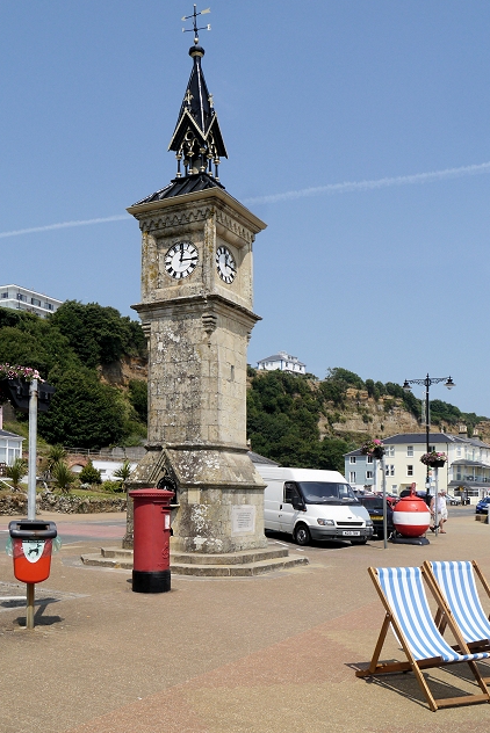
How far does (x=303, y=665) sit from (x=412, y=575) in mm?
1371

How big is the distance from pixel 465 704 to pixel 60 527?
20879 millimetres

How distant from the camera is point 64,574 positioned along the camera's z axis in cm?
1247

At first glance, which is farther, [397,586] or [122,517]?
[122,517]

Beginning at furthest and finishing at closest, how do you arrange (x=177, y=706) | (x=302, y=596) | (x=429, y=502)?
(x=429, y=502), (x=302, y=596), (x=177, y=706)

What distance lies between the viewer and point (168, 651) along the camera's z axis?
23.7 ft

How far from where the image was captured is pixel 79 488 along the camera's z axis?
42378mm

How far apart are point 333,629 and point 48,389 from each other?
15.4 feet

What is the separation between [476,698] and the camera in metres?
5.91

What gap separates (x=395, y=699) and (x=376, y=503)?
1865 centimetres

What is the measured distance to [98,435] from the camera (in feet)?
243

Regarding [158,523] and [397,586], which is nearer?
[397,586]

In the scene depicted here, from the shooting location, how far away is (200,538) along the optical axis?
1372 centimetres

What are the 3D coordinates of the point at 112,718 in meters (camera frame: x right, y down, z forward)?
(-0.94, 2.48, 5.23)

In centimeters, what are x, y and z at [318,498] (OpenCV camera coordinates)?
(202, 361, 2035)

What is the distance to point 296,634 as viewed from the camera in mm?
8200

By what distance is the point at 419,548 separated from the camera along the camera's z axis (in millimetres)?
19371

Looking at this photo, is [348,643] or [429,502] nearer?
[348,643]

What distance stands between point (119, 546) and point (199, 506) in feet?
7.04

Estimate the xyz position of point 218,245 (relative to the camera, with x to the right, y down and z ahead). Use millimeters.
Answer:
(-535, -2484, 15199)

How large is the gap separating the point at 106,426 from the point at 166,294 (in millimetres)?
61462

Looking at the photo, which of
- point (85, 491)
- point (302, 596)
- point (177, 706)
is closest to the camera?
point (177, 706)

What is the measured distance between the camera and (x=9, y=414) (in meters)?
76.9
